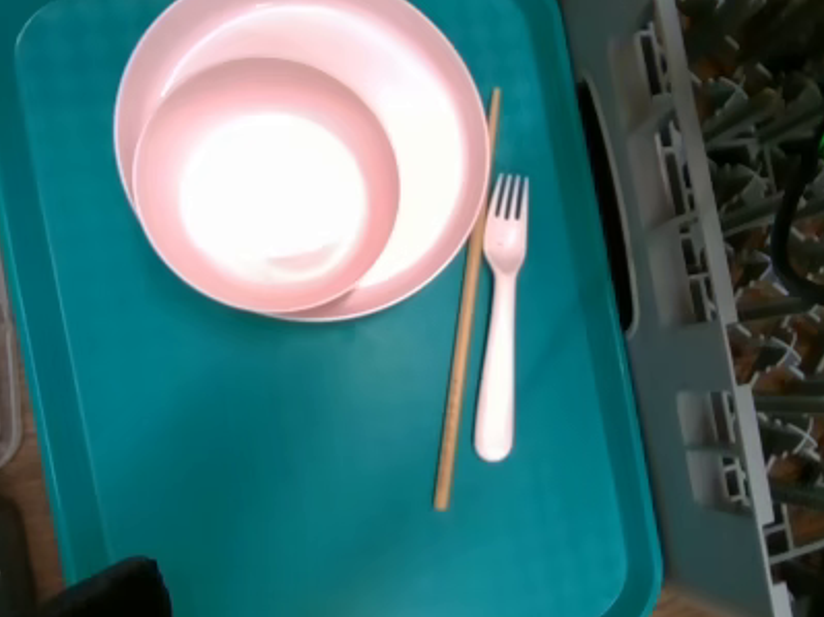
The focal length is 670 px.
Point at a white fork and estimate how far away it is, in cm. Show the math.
Pixel: (509, 223)
Edges: (490, 461), (509, 177)
Span in pixels = √((509 - 490)² + (461 - 177)²) = 285 px
Actual span ≈ 16.2 cm
Depth = focal length · actual span / span in pixels = 670 · 16.2 / 285 = 38.1 cm
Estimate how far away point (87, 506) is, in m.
0.32
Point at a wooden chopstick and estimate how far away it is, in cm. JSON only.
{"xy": [494, 110], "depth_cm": 38.7}
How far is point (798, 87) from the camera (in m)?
0.43
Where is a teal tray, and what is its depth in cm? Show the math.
Pixel: (242, 426)
Edges: (30, 382), (606, 274)
Span in pixels = √((606 - 30)² + (382 - 274)²) = 586 px
Actual span ≈ 30.0 cm
Depth = focal length · actual span / span in pixels = 670 · 30.0 / 586 = 34.3 cm
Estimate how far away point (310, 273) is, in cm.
35.0
